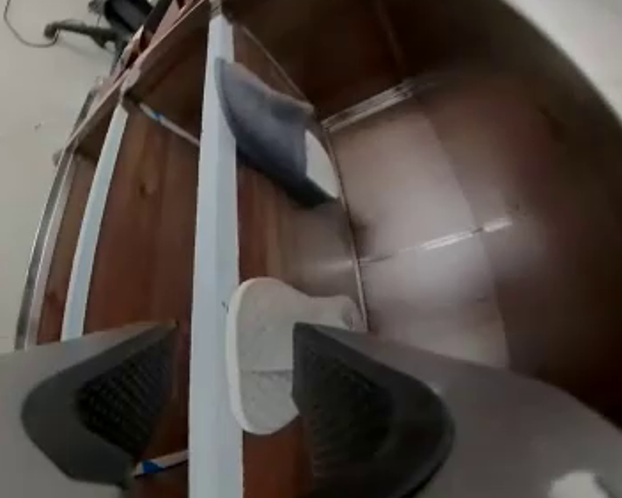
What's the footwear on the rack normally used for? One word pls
Wearing

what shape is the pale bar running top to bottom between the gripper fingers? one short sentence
It's a long, narrow, straight strip.

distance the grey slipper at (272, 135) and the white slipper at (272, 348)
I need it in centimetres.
around 19.9 cm

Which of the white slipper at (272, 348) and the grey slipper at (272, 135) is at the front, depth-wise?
the white slipper

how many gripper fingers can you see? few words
Two gripper fingers.

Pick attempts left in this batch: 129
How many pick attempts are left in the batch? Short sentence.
There are 129 pick attempts left.

